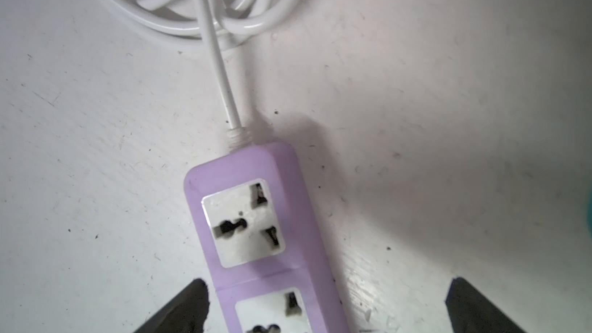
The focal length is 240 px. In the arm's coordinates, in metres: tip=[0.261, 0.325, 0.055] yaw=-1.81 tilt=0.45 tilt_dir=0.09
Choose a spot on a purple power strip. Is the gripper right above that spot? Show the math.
Purple power strip: at (298, 268)
Spot straight below the gripper: (338, 241)
Offset right in the picture ≈ -0.016 m
Offset up in the picture ≈ -0.001 m
Picture right, in the arm's axes = (cos(yaw), sin(yaw)) = (cos(-1.81), sin(-1.81)) = (-0.237, -0.972)
Picture up, in the arm's axes = (-sin(yaw), cos(yaw)) = (0.972, -0.237)
Move = offset right × picture right + offset up × picture up = -0.016 × (-0.237, -0.972) + (-0.001) × (0.972, -0.237) = (0.003, 0.016) m
New position = tip + move = (0.261, 0.325) + (0.003, 0.016) = (0.264, 0.341) m
Distance to move = √(0.003² + 0.016²) = 0.016 m
Lined up (within 0.02 m)? 0.016 < 0.02, so yes
